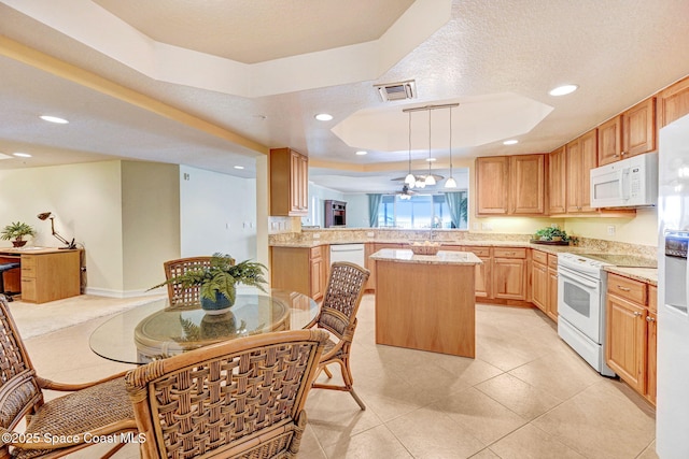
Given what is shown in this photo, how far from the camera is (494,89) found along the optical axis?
227 cm

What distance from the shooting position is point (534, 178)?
14.3ft

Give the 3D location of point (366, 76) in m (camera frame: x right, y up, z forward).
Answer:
(0.15, 1.07, 2.09)

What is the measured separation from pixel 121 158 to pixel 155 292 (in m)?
2.25

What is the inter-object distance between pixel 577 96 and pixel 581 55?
2.37 feet

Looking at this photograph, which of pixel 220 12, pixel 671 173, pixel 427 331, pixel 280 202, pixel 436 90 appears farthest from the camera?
pixel 280 202

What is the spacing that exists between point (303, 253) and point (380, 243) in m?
1.44

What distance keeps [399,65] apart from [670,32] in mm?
1405

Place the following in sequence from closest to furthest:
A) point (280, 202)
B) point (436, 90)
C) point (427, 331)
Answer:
point (436, 90) < point (427, 331) < point (280, 202)

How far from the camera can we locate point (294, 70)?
2266 millimetres

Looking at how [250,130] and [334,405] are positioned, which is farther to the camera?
[250,130]

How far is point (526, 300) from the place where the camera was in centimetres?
415

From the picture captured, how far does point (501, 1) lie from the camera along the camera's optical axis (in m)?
1.37

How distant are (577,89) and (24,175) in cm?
834

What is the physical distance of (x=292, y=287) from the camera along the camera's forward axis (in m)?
4.25

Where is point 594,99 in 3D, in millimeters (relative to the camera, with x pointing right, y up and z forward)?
(2046, 1065, 2447)

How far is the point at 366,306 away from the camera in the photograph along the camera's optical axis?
4.42 m

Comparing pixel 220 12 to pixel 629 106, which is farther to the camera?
pixel 629 106

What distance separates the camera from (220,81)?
90.0 inches

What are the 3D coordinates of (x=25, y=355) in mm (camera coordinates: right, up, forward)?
(-1355, -535, 1271)

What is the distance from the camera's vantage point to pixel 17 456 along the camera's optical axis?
99cm

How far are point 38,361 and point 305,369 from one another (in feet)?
10.7

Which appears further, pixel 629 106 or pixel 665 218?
pixel 629 106
